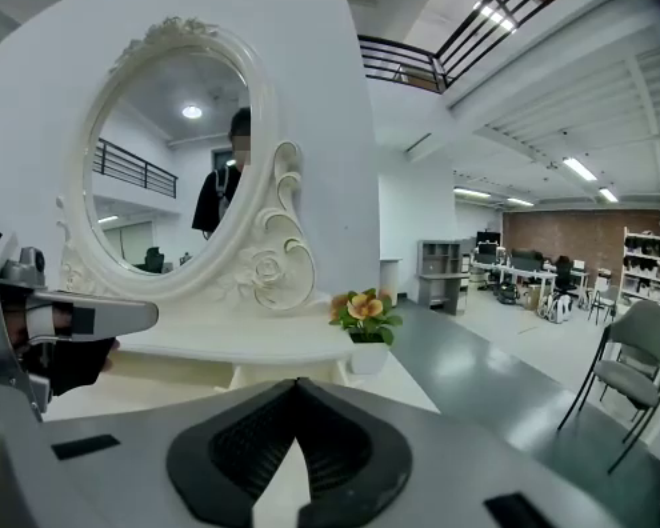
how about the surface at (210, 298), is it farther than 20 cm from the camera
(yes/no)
yes
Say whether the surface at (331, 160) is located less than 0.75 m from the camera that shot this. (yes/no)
yes
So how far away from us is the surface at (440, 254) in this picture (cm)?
approx. 352.0 cm
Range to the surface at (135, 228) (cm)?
approx. 322.0 cm
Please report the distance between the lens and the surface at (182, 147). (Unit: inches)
approx. 132.6 in
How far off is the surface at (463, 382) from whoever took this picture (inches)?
approx. 53.1 in
